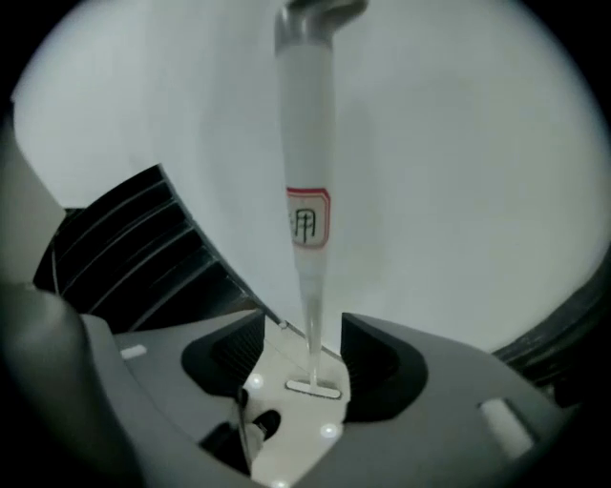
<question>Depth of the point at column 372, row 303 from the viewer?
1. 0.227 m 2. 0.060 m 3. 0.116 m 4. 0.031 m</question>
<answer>1. 0.227 m</answer>
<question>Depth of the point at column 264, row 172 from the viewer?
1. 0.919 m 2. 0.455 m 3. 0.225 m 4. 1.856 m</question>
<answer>3. 0.225 m</answer>
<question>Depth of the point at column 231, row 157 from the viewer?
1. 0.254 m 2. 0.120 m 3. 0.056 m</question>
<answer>1. 0.254 m</answer>
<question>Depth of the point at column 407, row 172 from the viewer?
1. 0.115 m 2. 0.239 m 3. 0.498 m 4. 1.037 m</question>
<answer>1. 0.115 m</answer>
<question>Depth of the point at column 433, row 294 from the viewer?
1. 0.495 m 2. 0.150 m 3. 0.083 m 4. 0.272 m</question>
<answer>2. 0.150 m</answer>
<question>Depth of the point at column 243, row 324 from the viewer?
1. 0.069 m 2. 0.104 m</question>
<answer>1. 0.069 m</answer>
